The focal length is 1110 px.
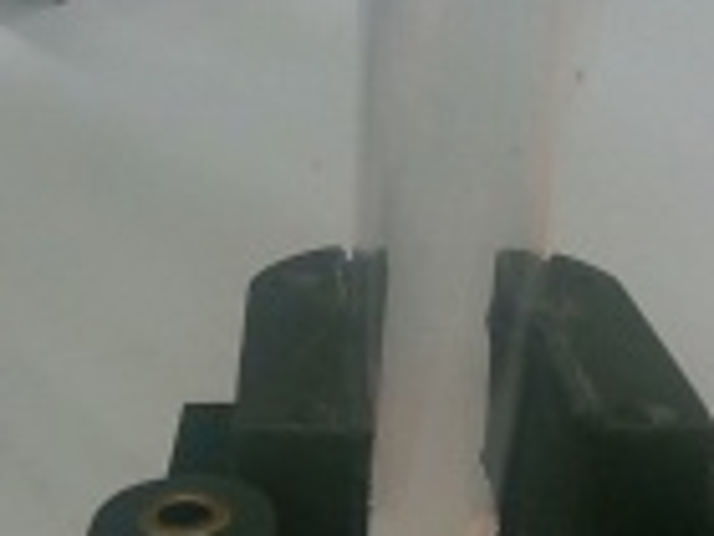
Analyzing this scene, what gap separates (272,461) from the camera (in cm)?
7.9

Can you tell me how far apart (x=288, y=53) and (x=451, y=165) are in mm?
254

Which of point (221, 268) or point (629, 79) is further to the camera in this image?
point (629, 79)

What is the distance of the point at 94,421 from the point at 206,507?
160mm

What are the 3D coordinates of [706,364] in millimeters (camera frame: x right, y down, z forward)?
(71, 20, 225)

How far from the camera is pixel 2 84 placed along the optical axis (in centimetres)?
32.3

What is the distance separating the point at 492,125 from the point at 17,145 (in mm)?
252

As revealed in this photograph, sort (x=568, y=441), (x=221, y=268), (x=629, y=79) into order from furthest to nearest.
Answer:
(x=629, y=79) → (x=221, y=268) → (x=568, y=441)

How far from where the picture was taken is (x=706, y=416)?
79 mm

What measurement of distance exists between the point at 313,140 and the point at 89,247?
64 millimetres

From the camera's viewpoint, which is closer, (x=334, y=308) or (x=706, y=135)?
(x=334, y=308)

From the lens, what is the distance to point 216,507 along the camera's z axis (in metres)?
0.074

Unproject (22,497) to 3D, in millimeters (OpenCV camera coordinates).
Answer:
(-66, 45, 215)

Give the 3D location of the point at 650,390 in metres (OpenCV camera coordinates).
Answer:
(0.022, 0.009, 0.081)

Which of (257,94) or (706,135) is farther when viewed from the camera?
(257,94)

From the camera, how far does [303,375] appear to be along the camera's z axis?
85 millimetres

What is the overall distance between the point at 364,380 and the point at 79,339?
0.567ft

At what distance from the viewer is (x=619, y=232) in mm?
255

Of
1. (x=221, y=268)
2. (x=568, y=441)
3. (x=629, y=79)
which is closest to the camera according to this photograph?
(x=568, y=441)

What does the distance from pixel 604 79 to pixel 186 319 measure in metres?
0.131

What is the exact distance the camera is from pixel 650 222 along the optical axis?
257 mm

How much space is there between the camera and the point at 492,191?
75 mm

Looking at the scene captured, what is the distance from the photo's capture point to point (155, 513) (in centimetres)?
7.4
